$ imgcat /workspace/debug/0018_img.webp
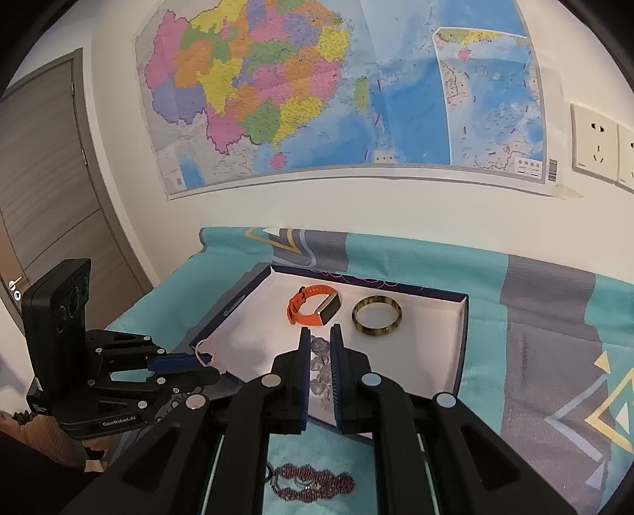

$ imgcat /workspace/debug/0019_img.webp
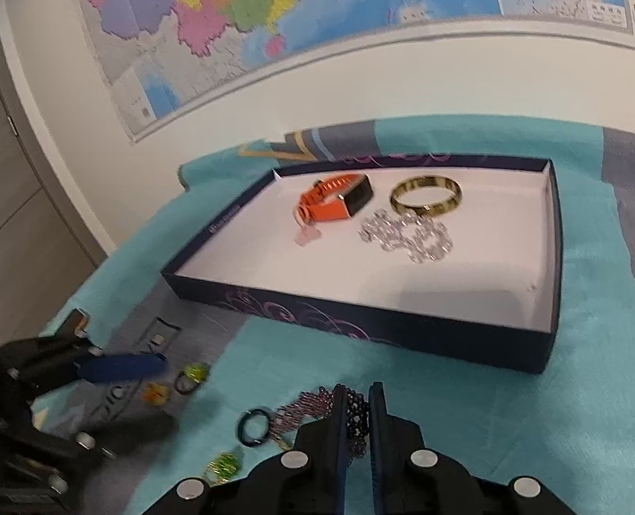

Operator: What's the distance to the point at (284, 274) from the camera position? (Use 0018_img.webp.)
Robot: 38.4 centimetres
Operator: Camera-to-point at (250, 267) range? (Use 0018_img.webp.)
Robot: 46.3 centimetres
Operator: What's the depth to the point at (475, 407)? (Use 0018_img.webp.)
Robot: 16.7 centimetres
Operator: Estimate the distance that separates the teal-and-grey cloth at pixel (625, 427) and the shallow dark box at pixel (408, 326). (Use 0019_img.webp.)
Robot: 11.8 centimetres
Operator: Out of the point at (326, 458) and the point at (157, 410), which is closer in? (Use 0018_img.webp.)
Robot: the point at (157, 410)
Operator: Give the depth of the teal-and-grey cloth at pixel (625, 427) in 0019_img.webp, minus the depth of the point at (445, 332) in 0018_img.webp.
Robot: -16.3 centimetres
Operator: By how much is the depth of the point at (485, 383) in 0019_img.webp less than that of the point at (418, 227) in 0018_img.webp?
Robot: 19.5 centimetres
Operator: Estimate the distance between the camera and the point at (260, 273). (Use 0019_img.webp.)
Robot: 26.9 centimetres
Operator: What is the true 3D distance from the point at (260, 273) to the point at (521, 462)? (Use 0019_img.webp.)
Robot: 22.6 centimetres
